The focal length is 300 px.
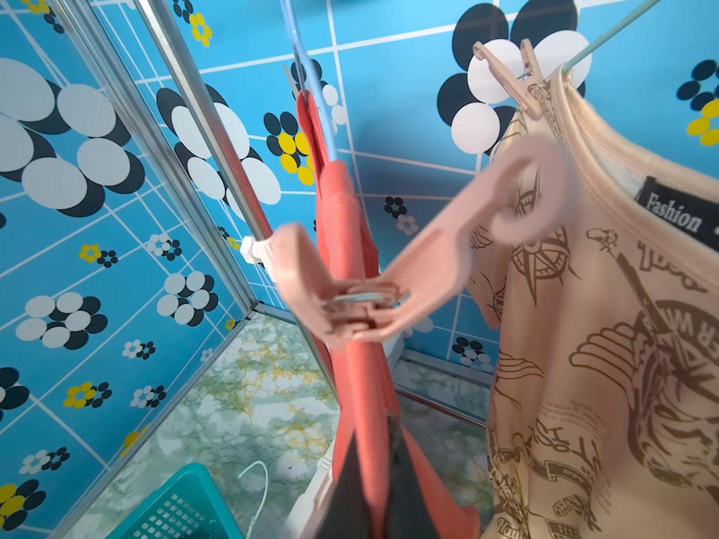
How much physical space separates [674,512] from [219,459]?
0.627 meters

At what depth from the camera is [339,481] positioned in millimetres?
69

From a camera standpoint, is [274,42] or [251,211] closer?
[251,211]

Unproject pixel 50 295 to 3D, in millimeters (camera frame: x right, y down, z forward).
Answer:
(-538, 41, 535)

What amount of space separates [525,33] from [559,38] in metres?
0.031

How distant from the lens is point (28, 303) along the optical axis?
0.513 meters

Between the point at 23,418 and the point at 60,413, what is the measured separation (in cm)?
4.8

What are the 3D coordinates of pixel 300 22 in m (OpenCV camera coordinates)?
(-0.072, -0.285, 0.367)

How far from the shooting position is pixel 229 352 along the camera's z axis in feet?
2.431

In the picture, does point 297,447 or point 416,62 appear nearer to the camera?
point 416,62

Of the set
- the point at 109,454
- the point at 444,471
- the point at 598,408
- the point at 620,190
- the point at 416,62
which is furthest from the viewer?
the point at 109,454

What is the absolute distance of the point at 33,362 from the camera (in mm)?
532

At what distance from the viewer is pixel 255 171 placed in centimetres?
55.6

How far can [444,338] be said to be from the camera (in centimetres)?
60.4

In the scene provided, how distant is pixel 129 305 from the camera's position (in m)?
0.644

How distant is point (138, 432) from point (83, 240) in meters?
0.422

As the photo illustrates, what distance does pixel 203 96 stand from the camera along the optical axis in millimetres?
237

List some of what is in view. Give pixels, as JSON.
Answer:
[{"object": "pink clothespin", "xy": [361, 303]}]
